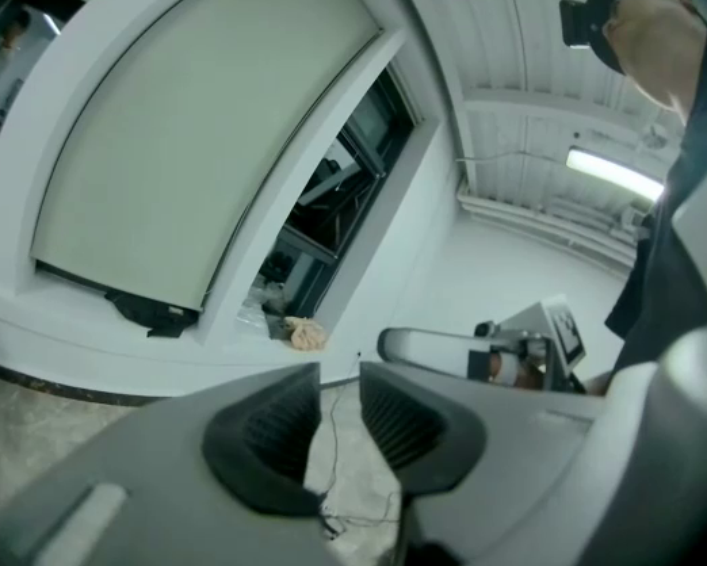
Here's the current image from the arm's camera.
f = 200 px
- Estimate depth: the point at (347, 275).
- Close to 1444 millimetres.
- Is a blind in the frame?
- Yep.
